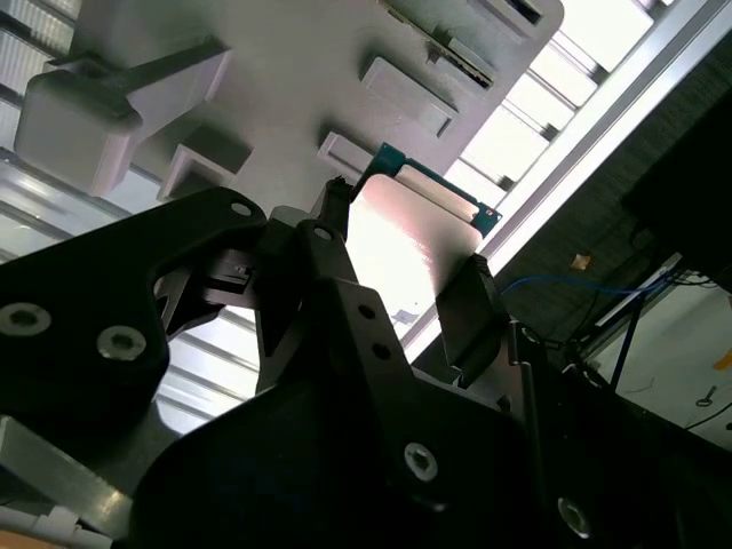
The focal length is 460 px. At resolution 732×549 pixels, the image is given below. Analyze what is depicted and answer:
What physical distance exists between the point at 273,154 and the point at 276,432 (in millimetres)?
235

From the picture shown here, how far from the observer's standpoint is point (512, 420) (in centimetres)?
9.0

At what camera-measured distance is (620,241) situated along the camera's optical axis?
122.9 centimetres

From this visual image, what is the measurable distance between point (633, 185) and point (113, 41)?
1227 mm

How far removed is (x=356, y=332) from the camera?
0.081 metres

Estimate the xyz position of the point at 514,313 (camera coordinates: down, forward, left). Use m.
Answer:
(0.131, 1.382, -0.457)

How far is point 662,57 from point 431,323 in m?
0.222

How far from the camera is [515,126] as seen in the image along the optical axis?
0.273 metres

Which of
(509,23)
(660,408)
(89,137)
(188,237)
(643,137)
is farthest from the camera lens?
(660,408)

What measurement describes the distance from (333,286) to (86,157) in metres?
0.095

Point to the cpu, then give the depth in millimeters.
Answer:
(418, 246), 153 millimeters

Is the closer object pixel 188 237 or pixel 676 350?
pixel 188 237

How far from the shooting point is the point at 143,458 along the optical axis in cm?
6.1

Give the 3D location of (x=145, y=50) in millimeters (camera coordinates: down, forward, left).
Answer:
(-120, 245, 119)

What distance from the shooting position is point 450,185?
15.6 cm

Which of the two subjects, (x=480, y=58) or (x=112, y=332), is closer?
(x=112, y=332)

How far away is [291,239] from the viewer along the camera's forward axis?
116 mm

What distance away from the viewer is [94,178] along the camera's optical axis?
5.39 inches
